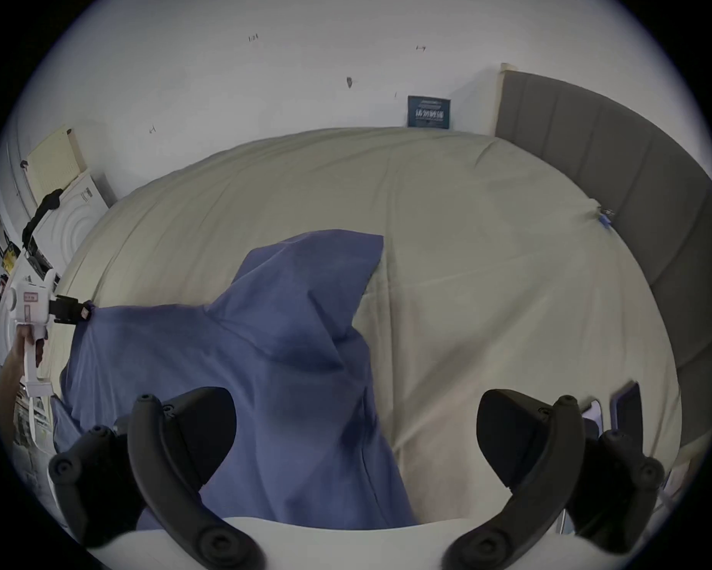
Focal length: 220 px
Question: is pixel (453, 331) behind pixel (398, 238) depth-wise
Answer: Nope

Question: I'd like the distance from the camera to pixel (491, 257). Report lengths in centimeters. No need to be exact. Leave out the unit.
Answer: 22

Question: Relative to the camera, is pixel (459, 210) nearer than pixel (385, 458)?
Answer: Nope

